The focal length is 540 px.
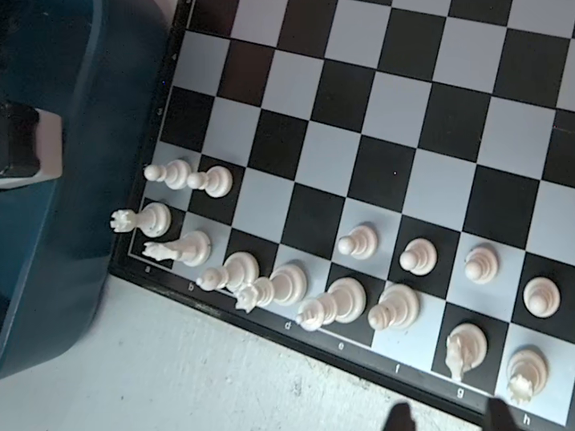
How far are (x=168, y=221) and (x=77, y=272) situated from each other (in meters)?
0.057

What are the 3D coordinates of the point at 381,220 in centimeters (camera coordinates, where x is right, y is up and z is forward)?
(4.8, -0.2, 27.5)

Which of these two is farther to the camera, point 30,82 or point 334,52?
point 30,82

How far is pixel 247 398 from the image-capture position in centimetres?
33.9

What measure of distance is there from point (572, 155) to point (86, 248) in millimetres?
274

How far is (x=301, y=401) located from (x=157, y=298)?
10.9 cm

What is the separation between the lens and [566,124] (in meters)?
0.224

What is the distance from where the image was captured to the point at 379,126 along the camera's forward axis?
0.275 meters

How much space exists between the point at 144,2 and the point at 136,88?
4.9 cm

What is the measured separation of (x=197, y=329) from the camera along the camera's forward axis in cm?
35.7

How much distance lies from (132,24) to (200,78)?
0.146ft

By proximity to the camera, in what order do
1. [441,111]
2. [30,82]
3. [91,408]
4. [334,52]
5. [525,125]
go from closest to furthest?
[525,125] → [441,111] → [334,52] → [91,408] → [30,82]

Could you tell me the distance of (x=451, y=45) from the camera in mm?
253

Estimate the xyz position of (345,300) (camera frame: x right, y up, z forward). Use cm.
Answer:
(3.0, -3.7, 27.4)

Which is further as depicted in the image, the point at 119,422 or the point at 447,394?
the point at 119,422

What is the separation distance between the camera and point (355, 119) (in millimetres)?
282

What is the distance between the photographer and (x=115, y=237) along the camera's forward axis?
374 mm

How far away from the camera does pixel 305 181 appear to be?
298 mm

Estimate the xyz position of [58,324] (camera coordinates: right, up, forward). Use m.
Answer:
(-0.120, -0.053, 0.366)

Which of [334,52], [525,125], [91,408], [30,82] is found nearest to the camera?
[525,125]

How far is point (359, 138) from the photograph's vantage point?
0.281 meters

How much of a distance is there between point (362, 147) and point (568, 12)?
4.77 inches

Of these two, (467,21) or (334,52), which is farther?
(334,52)
